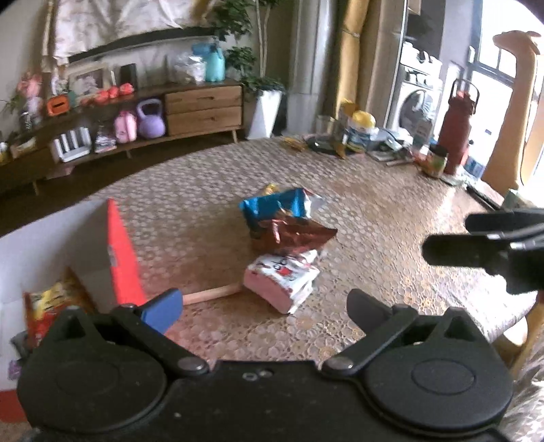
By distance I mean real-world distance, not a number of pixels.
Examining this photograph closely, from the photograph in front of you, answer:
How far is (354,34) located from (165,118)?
1408 mm

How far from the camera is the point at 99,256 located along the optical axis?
298mm

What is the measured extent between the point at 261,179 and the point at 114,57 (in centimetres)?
169.6

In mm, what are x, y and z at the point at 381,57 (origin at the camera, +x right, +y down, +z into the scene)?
(776, -1182, 1291)

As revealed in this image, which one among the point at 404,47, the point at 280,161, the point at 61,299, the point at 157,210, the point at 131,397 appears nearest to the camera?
the point at 131,397

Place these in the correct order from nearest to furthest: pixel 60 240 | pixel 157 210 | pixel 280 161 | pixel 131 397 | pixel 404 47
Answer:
pixel 131 397, pixel 60 240, pixel 157 210, pixel 280 161, pixel 404 47

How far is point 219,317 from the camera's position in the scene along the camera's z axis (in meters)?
0.280

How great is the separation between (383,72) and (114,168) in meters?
1.965

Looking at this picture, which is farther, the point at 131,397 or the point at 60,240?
the point at 60,240

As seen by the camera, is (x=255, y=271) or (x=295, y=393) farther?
(x=255, y=271)

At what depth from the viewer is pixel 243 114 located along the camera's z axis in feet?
5.285

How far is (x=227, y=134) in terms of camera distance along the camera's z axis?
1.827 metres

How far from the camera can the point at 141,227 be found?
0.386 metres

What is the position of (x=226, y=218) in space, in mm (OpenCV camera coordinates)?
(-67, -21, 413)

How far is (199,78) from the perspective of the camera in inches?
53.87

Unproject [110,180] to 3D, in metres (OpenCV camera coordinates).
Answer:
(-1.007, -0.332, 1.390)

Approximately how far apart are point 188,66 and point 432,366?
1719 millimetres

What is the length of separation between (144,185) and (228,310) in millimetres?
340

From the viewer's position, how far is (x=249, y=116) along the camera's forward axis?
1.678 metres

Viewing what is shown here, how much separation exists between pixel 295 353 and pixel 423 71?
227.2 centimetres

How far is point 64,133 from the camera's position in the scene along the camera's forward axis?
122.7cm

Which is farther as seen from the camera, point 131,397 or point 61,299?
point 61,299

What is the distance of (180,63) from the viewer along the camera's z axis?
1287 mm
